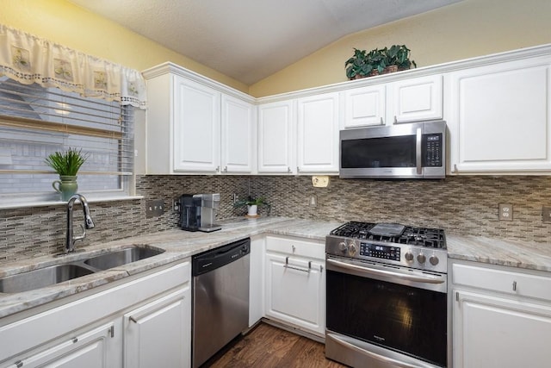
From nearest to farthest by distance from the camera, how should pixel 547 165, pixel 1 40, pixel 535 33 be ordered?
pixel 1 40 → pixel 547 165 → pixel 535 33

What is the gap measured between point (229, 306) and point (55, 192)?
141 centimetres

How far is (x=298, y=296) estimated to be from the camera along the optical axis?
2193 millimetres

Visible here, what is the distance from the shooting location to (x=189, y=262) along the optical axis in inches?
66.2

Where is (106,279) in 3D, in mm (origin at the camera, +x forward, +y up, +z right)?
(1231, -450, -797)

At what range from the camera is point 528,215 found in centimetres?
192

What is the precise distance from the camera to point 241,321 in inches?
83.7

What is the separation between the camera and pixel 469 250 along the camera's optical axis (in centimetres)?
170

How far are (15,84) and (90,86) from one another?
368 mm

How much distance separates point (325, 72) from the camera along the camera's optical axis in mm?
2756

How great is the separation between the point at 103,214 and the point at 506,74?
2903mm

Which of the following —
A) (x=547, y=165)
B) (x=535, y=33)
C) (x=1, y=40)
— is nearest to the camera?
(x=1, y=40)

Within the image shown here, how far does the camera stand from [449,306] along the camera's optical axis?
5.43 ft

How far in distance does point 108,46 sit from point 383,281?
2.54 m

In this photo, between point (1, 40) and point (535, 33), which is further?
point (535, 33)

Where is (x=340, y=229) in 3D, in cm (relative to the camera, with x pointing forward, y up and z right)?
(215, -37, 53)

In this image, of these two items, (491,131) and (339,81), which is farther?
(339,81)

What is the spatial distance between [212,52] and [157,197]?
1419mm

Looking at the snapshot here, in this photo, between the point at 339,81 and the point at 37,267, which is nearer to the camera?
the point at 37,267

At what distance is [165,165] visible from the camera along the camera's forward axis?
1.95m

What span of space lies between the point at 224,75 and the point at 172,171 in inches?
56.1

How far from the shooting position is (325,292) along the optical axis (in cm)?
207

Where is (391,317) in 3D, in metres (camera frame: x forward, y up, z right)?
(1.77, -0.90, 0.78)
